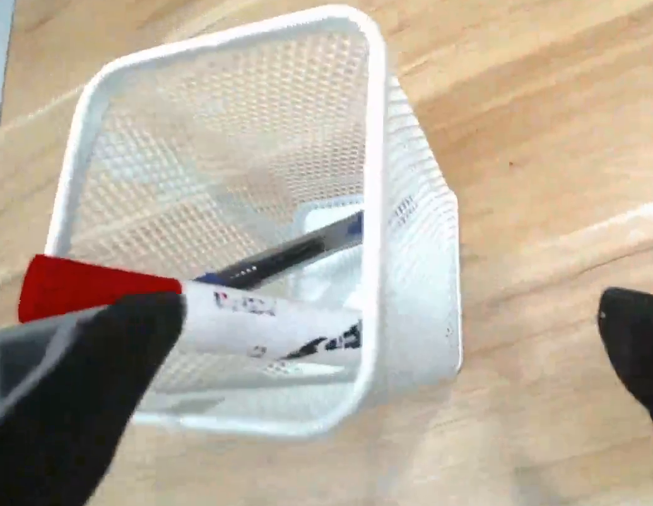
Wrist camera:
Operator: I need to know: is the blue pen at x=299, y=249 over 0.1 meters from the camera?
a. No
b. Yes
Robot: b.
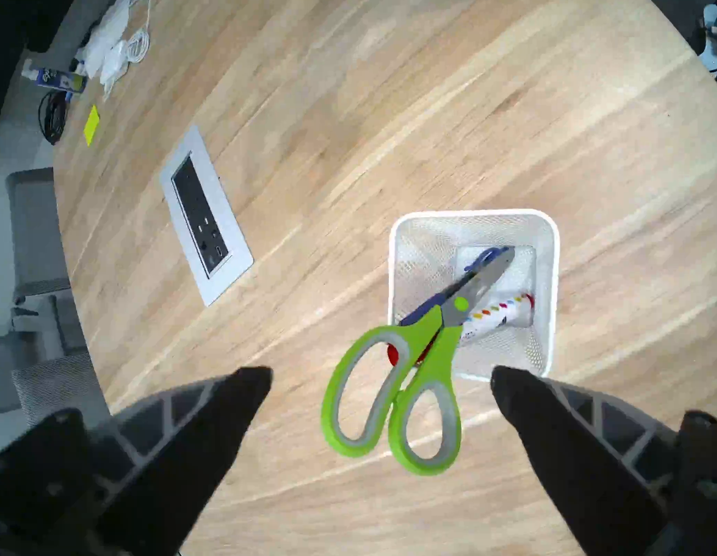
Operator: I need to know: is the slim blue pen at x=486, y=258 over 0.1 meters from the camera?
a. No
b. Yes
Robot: b.
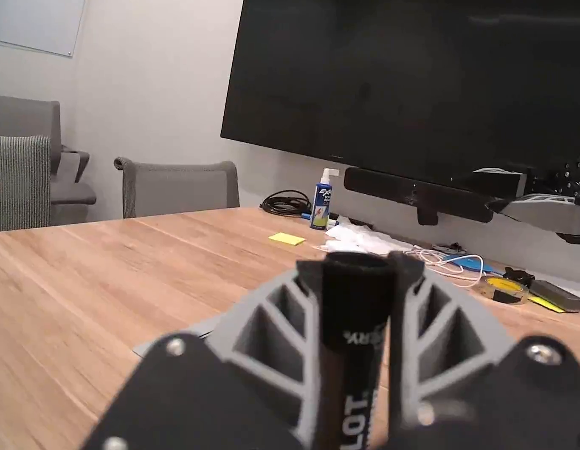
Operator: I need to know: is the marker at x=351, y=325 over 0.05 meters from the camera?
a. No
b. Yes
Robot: b.
